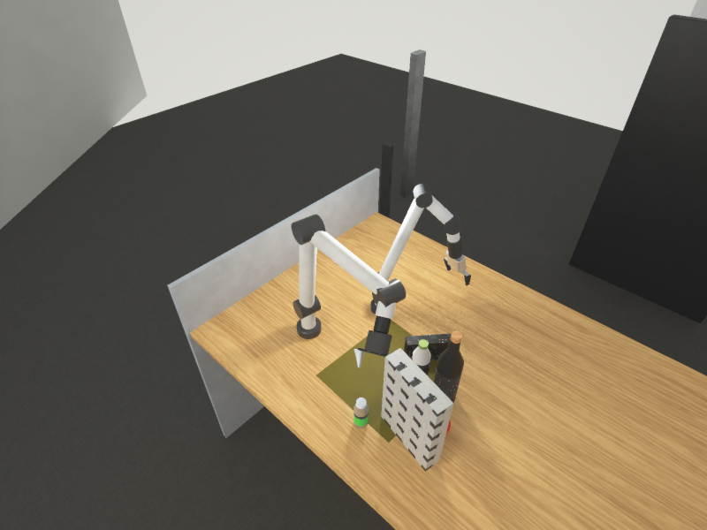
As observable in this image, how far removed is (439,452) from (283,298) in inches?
33.36

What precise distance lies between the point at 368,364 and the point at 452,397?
30.4 centimetres

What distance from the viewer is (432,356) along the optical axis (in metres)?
1.551

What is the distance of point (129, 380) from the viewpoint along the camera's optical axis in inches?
94.61

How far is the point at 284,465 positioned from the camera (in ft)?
6.729

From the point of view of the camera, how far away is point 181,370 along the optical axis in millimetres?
2449

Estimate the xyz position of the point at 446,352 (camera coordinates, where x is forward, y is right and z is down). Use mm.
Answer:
(1304, 269, 254)

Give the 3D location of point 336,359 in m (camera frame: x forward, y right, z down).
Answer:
(1.568, -0.060, 0.330)

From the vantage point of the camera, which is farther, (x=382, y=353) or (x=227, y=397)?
(x=227, y=397)

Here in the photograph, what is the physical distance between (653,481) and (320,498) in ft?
4.136

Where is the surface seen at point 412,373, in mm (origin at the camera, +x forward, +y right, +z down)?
(1166, 152, 279)

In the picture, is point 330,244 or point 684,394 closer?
point 330,244

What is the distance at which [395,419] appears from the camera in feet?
4.305

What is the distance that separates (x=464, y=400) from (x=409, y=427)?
0.280 meters

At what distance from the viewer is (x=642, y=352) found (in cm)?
158.9

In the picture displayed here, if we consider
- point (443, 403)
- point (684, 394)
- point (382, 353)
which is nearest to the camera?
point (443, 403)

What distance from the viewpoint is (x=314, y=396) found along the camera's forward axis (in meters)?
1.460

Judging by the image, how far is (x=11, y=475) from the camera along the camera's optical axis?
2023 mm

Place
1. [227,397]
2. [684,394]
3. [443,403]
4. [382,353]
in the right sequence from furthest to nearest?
[227,397]
[684,394]
[382,353]
[443,403]

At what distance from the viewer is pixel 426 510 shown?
1.197 m

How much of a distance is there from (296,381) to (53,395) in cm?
162.1

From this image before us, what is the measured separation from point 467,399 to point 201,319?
98.8cm

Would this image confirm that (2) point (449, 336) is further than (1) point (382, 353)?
Yes
